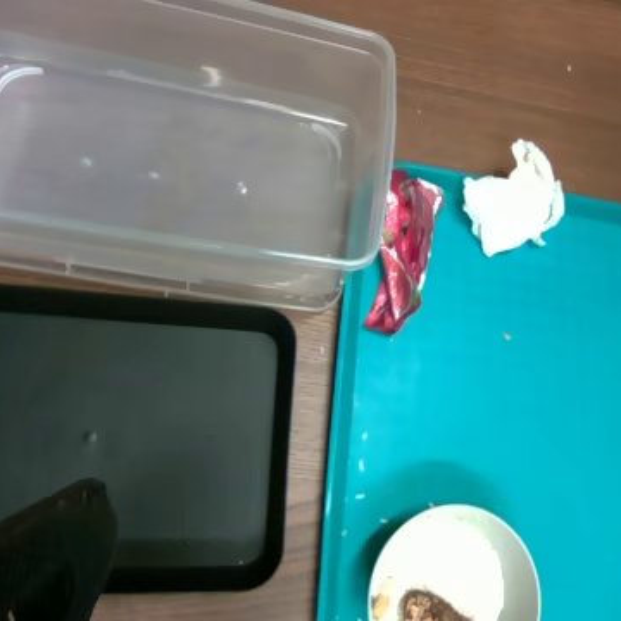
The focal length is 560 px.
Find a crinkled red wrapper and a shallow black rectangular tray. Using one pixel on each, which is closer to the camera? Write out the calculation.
Crinkled red wrapper: pixel (404, 250), depth ≈ 45.9 cm
Shallow black rectangular tray: pixel (75, 433), depth ≈ 38.0 cm
Compare the depths: 38.0 < 45.9
Closer: shallow black rectangular tray
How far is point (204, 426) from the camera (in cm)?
40.0
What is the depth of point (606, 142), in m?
0.567
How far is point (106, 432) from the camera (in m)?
0.385
